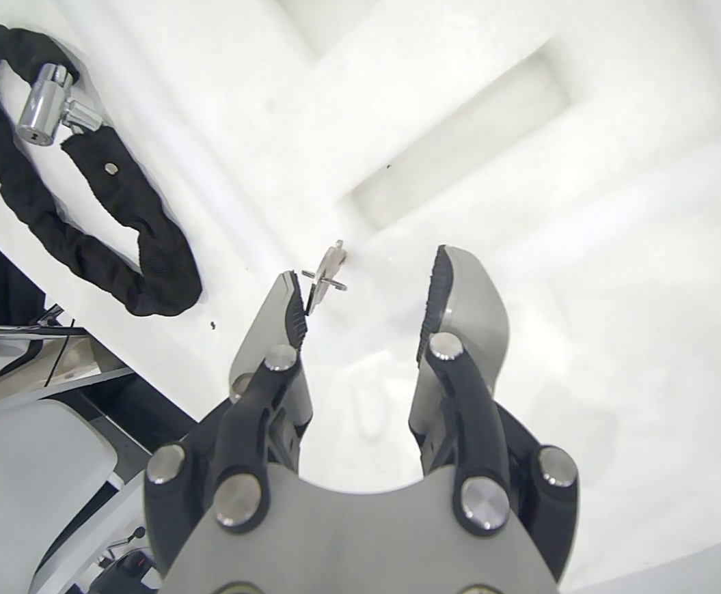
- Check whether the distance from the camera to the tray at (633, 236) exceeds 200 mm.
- No
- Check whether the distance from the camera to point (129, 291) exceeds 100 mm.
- Yes
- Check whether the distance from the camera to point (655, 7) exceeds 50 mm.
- Yes
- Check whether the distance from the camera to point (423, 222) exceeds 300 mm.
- No
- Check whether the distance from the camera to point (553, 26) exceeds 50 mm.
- Yes
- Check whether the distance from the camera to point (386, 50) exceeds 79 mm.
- Yes
